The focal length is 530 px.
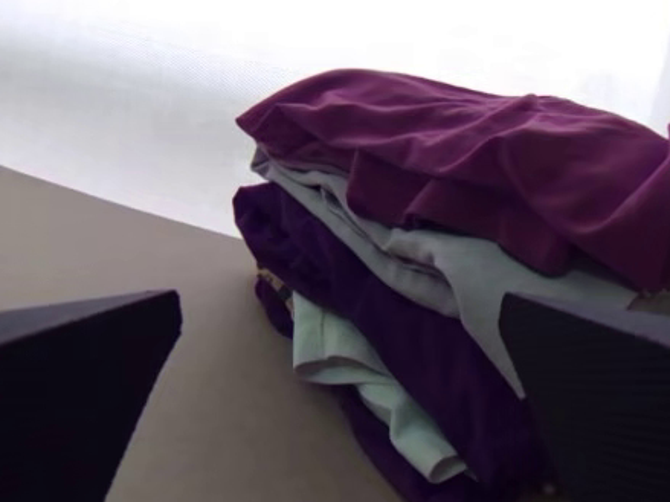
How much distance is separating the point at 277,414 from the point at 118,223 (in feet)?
0.980

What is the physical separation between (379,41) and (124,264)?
38.7 cm

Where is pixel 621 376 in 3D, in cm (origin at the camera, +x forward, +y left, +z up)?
(6.4, -4.0, -1.9)

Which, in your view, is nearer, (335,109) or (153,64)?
(335,109)

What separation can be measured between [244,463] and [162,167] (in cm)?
47.6

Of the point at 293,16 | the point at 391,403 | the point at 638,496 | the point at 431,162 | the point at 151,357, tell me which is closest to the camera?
the point at 638,496

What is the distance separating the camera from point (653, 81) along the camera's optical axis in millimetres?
597

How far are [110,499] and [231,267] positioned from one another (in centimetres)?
29.9

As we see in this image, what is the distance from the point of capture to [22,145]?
0.641 metres

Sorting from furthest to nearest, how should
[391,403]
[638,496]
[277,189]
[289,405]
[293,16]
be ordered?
1. [293,16]
2. [277,189]
3. [289,405]
4. [391,403]
5. [638,496]

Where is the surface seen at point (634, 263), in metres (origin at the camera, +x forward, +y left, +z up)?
(0.196, -0.126, -0.009)

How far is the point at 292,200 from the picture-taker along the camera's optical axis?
0.374m

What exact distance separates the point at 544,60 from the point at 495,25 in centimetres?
7.9

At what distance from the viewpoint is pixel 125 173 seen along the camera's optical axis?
65.4cm

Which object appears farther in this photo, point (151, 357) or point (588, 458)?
point (151, 357)

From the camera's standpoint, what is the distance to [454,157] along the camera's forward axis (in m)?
0.257

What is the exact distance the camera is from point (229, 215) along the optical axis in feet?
2.196

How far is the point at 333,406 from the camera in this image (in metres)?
0.335

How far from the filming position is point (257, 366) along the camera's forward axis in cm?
35.7

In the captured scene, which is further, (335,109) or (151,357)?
(335,109)

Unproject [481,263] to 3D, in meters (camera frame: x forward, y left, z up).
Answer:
(0.240, -0.068, -0.007)

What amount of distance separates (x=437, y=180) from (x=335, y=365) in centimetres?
13.9

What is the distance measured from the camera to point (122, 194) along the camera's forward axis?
2.178 ft
